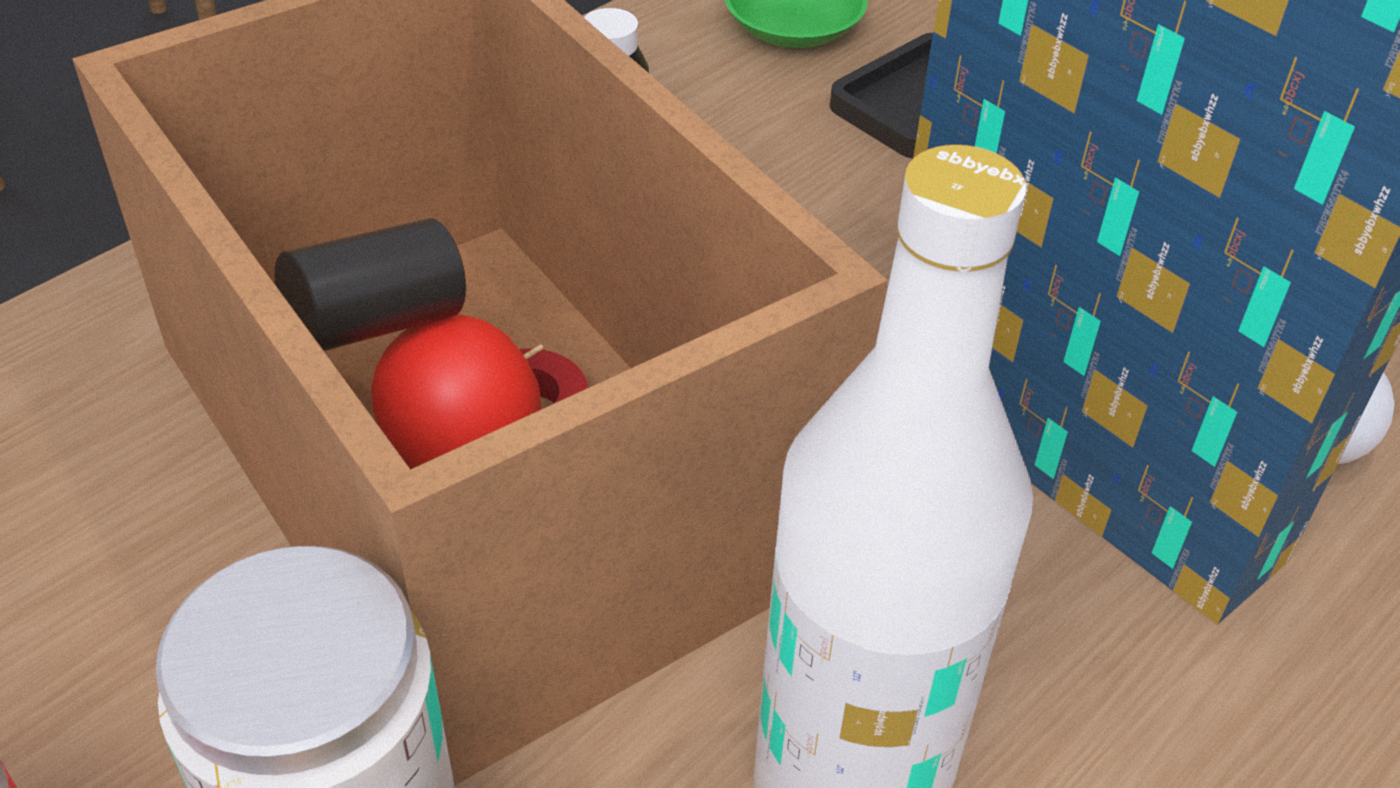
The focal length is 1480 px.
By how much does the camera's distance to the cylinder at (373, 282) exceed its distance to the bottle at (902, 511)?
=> About 0.178 meters
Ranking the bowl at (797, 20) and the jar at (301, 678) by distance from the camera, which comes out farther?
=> The bowl
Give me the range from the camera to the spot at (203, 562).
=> About 0.656 meters
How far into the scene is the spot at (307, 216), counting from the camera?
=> About 0.736 meters
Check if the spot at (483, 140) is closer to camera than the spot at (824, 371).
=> No
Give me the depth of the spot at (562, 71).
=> About 0.672 meters
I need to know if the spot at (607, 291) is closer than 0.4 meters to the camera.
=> No
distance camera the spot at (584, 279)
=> About 0.749 meters
